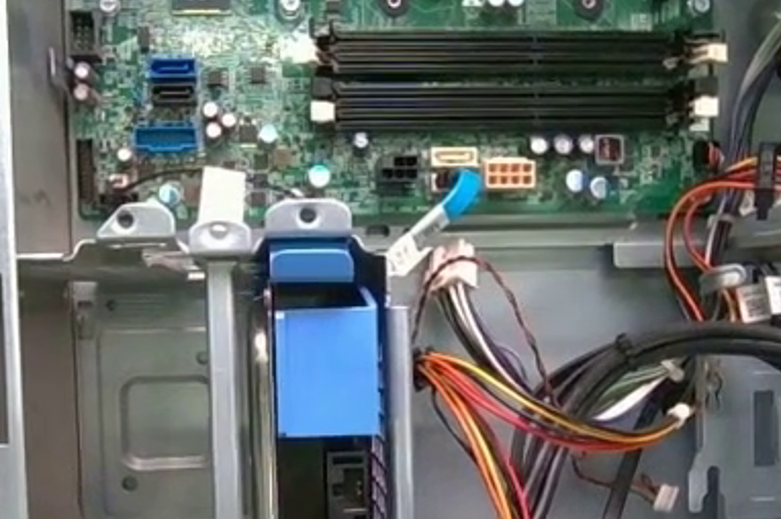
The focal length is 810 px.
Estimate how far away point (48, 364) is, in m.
0.274
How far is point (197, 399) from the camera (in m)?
0.322
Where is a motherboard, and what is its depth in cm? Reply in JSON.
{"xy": [348, 13], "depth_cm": 30.7}
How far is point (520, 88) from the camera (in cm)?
30.7
